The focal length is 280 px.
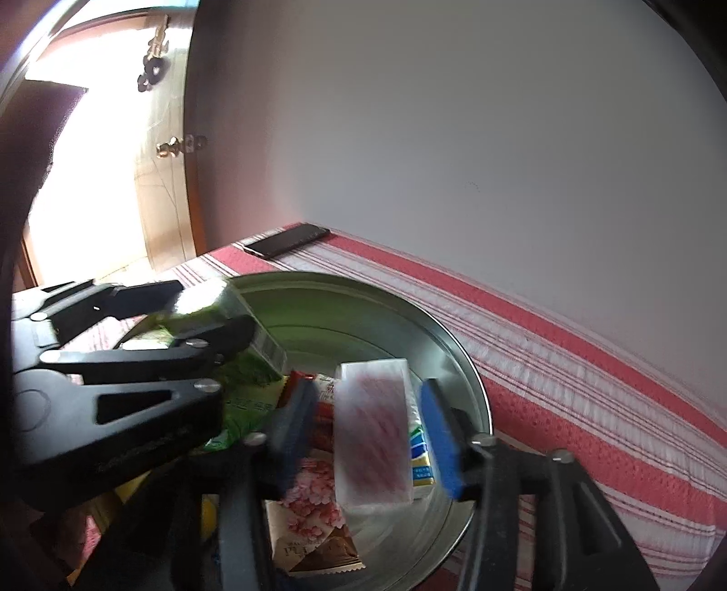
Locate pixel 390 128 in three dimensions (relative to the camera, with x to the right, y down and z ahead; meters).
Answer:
(0.039, -0.304, 0.386)

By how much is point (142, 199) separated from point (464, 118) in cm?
128.4

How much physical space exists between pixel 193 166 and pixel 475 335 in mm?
818

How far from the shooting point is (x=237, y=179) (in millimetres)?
667

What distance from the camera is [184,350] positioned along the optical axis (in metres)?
0.079

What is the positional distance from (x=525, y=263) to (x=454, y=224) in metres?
0.127

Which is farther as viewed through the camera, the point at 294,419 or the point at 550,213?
the point at 550,213

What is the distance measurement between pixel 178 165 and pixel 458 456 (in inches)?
35.54

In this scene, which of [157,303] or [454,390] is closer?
[157,303]

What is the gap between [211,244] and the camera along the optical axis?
81.9cm

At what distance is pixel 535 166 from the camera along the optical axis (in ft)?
0.956

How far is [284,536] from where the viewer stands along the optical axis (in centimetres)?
10.1

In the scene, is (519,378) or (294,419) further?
(519,378)

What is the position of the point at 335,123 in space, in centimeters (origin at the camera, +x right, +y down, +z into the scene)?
(-5.9, -35.7, 43.5)

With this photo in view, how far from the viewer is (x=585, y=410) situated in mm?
205

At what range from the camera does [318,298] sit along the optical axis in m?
0.230

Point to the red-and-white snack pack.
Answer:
(372, 436)

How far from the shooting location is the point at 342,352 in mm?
228
